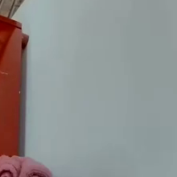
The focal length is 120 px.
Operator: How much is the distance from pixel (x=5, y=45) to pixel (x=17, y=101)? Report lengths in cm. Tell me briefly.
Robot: About 9.8 centimetres apart.
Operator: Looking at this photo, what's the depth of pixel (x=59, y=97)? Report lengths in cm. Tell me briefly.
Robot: About 13.8 centimetres.
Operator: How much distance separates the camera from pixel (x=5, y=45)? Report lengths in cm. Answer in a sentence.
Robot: It's roughly 16.5 centimetres from the lens.
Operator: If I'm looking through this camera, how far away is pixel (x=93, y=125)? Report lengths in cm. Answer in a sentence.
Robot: It's about 10.6 centimetres away.
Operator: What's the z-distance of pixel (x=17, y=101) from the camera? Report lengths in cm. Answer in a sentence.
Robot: The camera is 13.6 centimetres from pixel (x=17, y=101).
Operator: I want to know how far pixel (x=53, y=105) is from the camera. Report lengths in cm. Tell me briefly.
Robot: 13.8 centimetres from the camera.
